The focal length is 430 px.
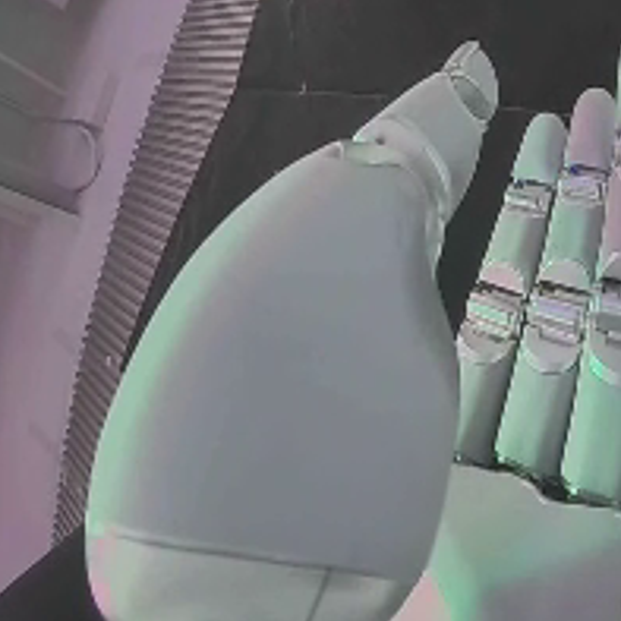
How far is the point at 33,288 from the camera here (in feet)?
5.257

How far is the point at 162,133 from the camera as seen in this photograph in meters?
1.378

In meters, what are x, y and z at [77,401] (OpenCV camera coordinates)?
(-0.822, 0.274, 1.418)

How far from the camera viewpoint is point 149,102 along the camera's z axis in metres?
1.443

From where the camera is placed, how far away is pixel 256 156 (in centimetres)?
106.2

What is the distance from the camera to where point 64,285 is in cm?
155.3

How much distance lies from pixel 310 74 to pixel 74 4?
152.7 centimetres

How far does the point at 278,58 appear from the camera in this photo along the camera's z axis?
3.500 ft

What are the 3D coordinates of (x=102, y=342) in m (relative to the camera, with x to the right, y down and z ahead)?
(-0.700, 0.101, 1.381)

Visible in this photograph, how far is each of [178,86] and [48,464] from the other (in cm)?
119.7

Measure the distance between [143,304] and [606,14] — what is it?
1.292m

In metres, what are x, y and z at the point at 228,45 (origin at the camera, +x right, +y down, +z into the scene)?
(-0.285, -0.658, 1.244)

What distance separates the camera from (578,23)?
58.6 centimetres

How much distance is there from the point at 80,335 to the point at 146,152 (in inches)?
22.20

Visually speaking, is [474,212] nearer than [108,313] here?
Yes

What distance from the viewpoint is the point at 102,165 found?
154.6 cm

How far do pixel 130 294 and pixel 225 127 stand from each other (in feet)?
1.726

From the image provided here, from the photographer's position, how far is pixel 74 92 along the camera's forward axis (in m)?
1.692

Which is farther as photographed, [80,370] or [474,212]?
[80,370]

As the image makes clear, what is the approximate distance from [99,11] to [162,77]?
2.176 feet
